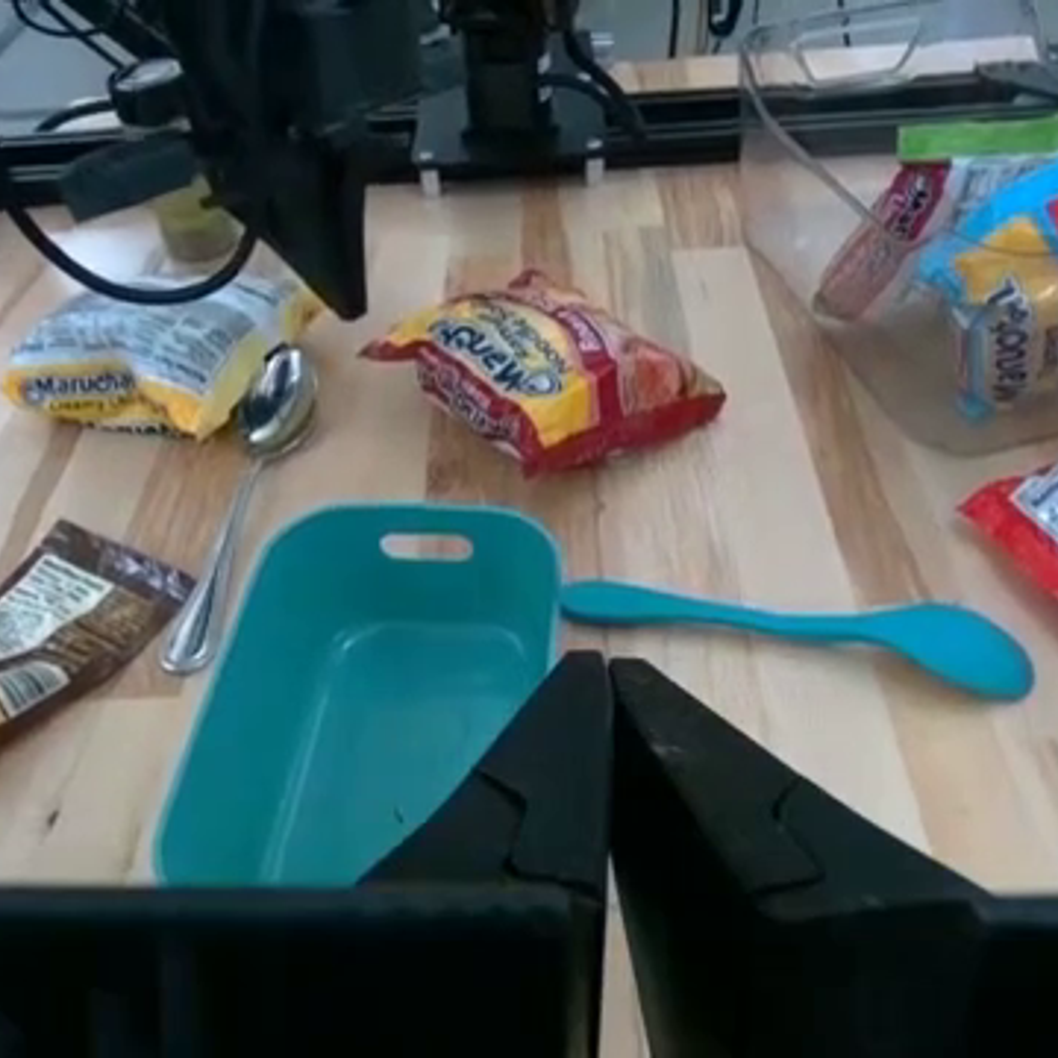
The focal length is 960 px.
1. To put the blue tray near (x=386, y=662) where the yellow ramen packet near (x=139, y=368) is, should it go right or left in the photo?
left
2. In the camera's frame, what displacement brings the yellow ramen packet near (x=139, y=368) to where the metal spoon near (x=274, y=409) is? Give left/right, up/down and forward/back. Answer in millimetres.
62 to the right; 19 down; 7 forward
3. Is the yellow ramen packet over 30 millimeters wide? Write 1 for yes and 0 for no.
1
